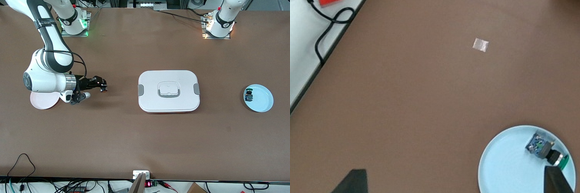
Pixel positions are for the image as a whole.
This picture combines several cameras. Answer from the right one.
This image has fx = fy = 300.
Input: From the wrist camera view, is the blue plate seen at x=508, y=191 on the gripper's left side? (yes/no)
Output: no
Input: Say whether the arm needs to shift left or right to align with the green-capped switch seen at x=544, y=150.
Output: right
Input: Which direction, up or down in its own view, must the hand go to point right at the blue plate seen at x=508, y=191?
Output: down
